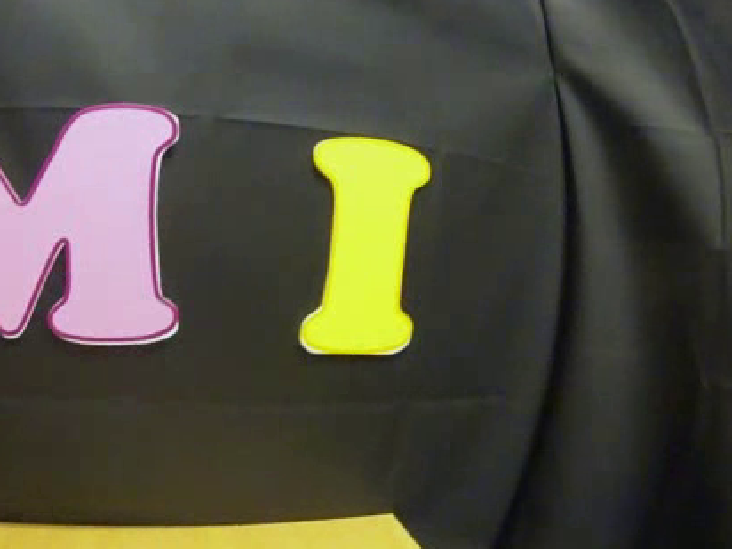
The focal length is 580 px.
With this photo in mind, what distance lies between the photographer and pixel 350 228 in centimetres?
69.7

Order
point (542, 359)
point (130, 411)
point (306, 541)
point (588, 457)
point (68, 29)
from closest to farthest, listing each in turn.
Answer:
point (68, 29)
point (130, 411)
point (306, 541)
point (588, 457)
point (542, 359)

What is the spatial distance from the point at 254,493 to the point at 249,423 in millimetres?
123

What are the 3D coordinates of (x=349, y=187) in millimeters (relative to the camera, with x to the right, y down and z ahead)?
(-15, -118, 692)

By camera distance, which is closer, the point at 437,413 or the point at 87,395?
the point at 87,395

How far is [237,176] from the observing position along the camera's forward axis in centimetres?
63.1

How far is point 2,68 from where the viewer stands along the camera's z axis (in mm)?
499

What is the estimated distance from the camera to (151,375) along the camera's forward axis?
613 millimetres

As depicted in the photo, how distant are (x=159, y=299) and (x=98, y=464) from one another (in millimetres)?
257

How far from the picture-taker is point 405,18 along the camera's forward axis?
0.730 metres

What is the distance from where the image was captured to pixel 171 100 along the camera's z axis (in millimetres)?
592

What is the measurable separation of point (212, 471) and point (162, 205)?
38.5cm

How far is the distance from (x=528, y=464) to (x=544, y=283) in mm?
316

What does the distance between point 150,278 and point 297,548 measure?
1.454ft

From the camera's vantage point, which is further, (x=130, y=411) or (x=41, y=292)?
(x=130, y=411)

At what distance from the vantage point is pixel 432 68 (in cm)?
74.8

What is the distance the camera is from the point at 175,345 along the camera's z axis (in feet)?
2.028

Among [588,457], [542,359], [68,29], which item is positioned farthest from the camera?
[542,359]

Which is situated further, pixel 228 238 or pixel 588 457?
pixel 588 457

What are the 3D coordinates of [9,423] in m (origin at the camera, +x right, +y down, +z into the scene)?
(-0.414, 0.200, 0.555)

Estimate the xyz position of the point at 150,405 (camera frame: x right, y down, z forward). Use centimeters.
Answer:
(-25.1, 17.7, 62.0)

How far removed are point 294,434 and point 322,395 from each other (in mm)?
68

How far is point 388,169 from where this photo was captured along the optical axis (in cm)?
71.5
